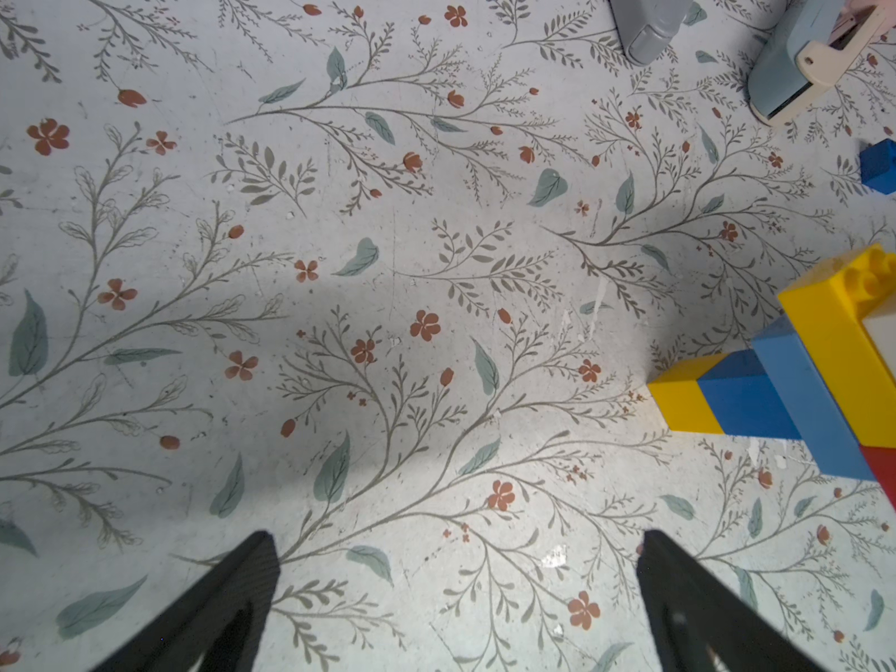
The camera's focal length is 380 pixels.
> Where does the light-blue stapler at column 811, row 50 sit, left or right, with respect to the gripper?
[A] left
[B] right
B
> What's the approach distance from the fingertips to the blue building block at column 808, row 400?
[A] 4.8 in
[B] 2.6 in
B
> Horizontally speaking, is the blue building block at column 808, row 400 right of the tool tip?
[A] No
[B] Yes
B
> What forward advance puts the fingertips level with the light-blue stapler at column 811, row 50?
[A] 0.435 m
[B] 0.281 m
B
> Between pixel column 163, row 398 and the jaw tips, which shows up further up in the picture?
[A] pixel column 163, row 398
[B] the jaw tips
A
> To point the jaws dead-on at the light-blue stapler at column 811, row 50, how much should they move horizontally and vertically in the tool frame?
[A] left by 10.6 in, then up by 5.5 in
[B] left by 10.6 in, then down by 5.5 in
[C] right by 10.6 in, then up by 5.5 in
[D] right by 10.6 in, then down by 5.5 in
C
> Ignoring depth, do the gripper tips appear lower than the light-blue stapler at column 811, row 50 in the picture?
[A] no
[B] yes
B
